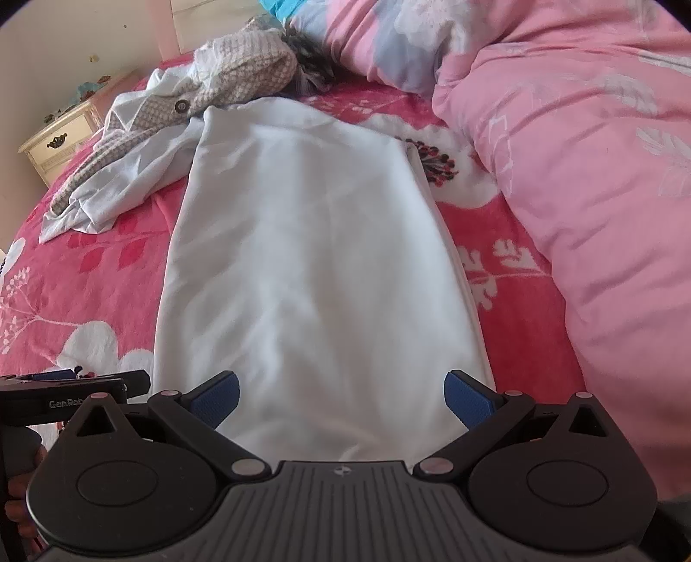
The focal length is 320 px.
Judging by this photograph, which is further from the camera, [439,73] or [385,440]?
[439,73]

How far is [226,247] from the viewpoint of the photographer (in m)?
0.30

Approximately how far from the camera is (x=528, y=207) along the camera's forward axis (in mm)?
230

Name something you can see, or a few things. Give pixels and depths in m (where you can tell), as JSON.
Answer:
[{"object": "pink duvet", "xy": [583, 173], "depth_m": 0.156}, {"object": "long white garment", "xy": [312, 260], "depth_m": 0.274}, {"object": "cream nightstand", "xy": [61, 137]}]

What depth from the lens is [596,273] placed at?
15.9 cm

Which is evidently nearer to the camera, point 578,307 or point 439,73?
point 578,307

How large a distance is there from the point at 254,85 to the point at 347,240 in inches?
14.94

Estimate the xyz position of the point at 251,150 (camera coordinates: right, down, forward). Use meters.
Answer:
(-0.123, -0.195, 0.385)

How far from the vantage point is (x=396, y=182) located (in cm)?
30.7

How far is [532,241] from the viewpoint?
10.67 inches

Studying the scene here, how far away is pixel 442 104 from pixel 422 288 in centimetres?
30.3

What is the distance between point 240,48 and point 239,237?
371 mm

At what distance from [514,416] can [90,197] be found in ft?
1.87

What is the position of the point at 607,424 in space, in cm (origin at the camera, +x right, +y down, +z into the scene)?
(7.1, 3.4, 6.0)

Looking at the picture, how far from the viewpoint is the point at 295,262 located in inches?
10.83

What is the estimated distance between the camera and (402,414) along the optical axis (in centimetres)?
19.5

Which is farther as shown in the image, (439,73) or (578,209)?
(439,73)

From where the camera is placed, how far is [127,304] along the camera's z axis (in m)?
0.29
